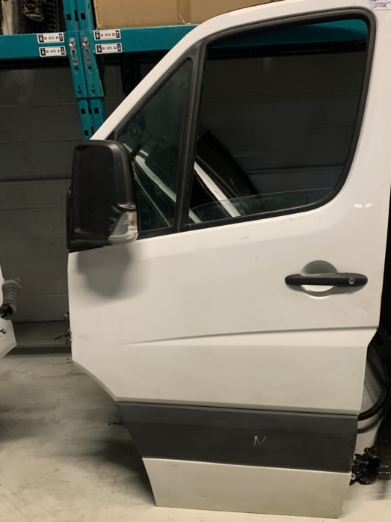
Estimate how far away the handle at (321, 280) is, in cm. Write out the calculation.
Opposite edges: (285, 279), (367, 279)
Real span ≈ 24.2 cm
Apparent span = 367 − 285 = 82 px
Focal length ≈ 450 px
Distance = focal length × real span ÷ apparent span = 450 × 24.2 ÷ 82 = 132.8 cm
